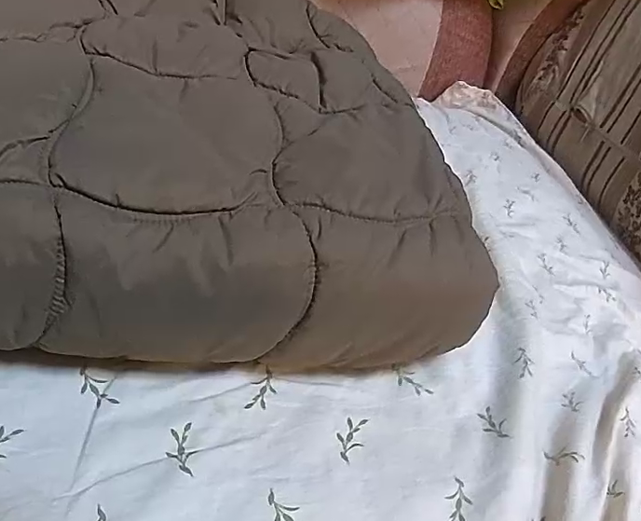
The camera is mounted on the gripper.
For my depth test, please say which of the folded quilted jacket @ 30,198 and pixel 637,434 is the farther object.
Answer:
pixel 637,434
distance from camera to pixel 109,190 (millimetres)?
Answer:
205
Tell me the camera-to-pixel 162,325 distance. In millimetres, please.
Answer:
211
